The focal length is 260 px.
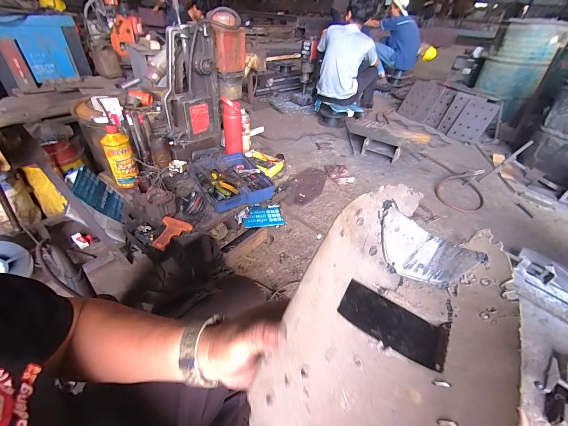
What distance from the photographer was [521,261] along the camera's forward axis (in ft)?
3.653

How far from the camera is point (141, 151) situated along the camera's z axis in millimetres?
1064

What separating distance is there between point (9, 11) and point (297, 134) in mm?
2103

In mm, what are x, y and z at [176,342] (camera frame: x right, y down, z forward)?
(-118, 143, 289)

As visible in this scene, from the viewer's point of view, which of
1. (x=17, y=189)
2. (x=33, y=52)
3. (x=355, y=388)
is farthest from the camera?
(x=33, y=52)

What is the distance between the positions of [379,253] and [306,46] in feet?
9.014

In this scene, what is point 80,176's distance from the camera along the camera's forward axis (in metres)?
1.085

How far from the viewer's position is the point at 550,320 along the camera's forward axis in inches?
40.25

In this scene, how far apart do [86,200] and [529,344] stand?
68.52 inches

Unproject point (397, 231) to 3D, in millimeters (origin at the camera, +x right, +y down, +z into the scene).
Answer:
(141, 22, 326)

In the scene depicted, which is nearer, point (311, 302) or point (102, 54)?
point (311, 302)

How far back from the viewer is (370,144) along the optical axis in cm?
199.0

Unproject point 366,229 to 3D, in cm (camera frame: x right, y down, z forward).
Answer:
(10.1, 2.0, 32.5)

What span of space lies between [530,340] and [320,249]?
1132 millimetres

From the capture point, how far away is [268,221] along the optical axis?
1192mm

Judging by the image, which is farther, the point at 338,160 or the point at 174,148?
the point at 338,160

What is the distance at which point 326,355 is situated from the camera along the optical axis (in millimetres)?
258

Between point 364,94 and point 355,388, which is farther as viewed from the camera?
point 364,94

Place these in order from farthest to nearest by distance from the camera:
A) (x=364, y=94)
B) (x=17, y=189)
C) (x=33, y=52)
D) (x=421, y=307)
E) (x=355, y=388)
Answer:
(x=364, y=94) → (x=33, y=52) → (x=17, y=189) → (x=421, y=307) → (x=355, y=388)

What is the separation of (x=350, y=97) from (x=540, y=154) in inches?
56.84

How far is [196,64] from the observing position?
3.276 ft

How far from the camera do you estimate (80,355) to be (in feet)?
1.011

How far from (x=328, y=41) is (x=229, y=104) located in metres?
1.541
